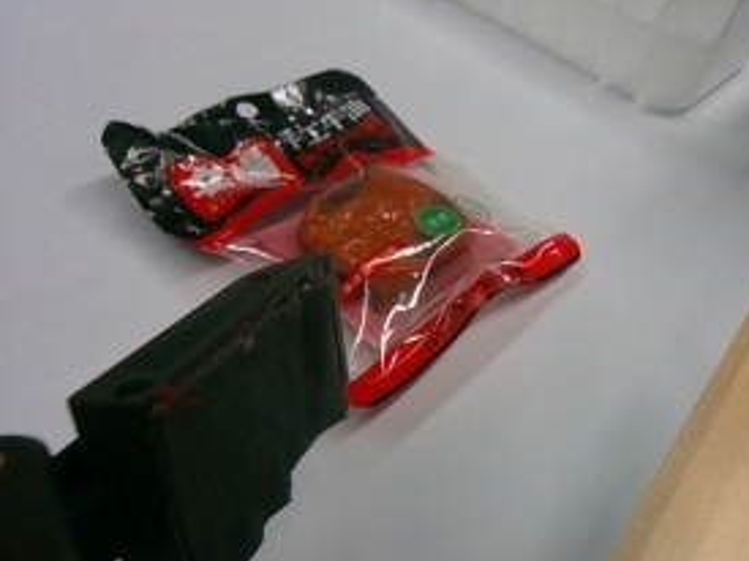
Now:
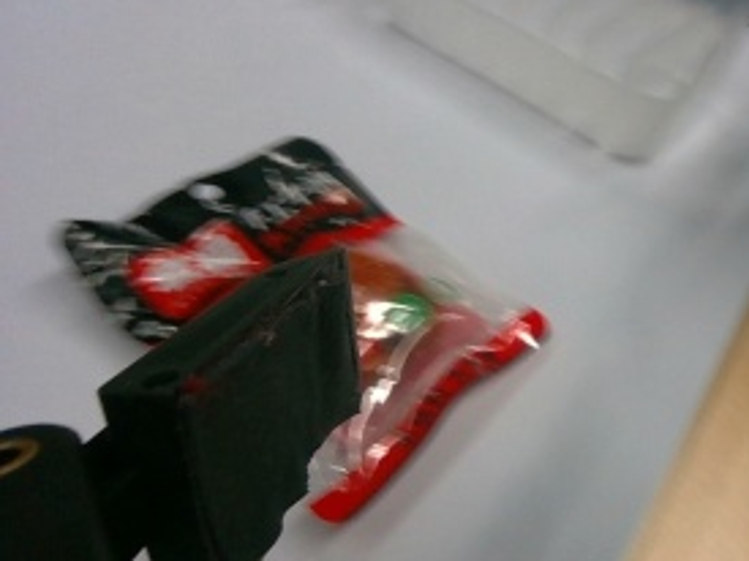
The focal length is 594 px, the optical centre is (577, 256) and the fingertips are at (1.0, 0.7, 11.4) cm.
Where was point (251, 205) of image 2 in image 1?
[286, 126]
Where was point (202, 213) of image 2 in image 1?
[240, 130]
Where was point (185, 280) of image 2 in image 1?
[220, 187]
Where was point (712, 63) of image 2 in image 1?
out of view
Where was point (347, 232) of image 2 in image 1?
[378, 154]
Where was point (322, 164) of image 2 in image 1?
[358, 95]
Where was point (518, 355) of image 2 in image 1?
[547, 273]
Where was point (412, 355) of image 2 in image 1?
[439, 262]
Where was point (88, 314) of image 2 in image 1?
[128, 212]
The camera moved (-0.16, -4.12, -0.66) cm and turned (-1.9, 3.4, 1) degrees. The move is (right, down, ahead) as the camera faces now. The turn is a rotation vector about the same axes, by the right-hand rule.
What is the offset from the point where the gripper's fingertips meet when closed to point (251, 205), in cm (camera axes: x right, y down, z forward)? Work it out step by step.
In image 1: (286, 126)
Lens distortion: small
Corrected for the turn = (286, 126) rotated by (1.9, -3.4, -1) degrees = (236, 106)
Disparity in y = 106 - 205 = -99 px
Pixels from centre = 106 - 256 = -150 px
Depth = (focal length * move down - pixels from centre * move ahead) / disparity = (594 * (-4.12) - (-150) * (-0.66)) / (-99) = (-2447.28 - 99) / (-99) = -2546.28 / (-99) = 25.7 cm
Right of the camera = (x - centre x) * depth / focal length = (251 - 577) * 25.7 / 594 = -14.1 cm
Down from the camera = (y - centre y) * depth / focal length = (205 - 256) * 25.7 / 594 = -2.2 cm
Offset = (right, down, depth) - fingertips = (-14.1, -2.2, 25.7) - (1.0, 0.7, 11.4) = (-15.1, -2.9, 14.3) cm
Is that point where the fingertips would close? no
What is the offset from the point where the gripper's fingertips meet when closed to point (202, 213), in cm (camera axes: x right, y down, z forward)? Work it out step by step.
In image 1: (240, 130)
Lens distortion: small
Corrected for the turn = (240, 130) rotated by (1.9, -3.4, -1) degrees = (186, 111)
Disparity in y = 111 - 213 = -102 px
Pixels from centre = 111 - 256 = -145 px
Depth = (focal length * move down - pixels from centre * move ahead) / disparity = (594 * (-4.12) - (-145) * (-0.66)) / (-102) = (-2447.28 - 95.7) / (-102) = -2542.98 / (-102) = 24.9 cm
Right of the camera: about -15.9 cm
Down from the camera: about -1.8 cm
Offset = (right, down, depth) - fingertips = (-15.9, -1.8, 24.9) - (1.0, 0.7, 11.4) = (-16.9, -2.5, 13.5) cm
Is that point where the fingertips would close? no
